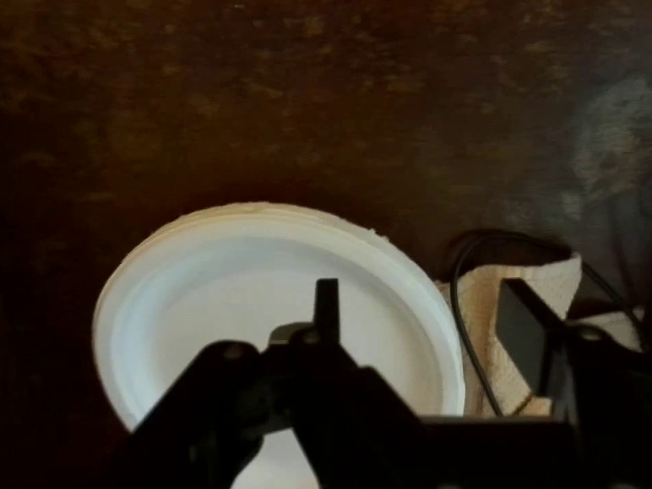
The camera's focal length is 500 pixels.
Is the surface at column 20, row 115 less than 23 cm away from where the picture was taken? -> No.
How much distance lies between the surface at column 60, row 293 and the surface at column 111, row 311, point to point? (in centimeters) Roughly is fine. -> 8
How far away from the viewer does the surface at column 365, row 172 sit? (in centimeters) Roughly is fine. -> 32
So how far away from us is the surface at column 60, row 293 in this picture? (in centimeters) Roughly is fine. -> 37
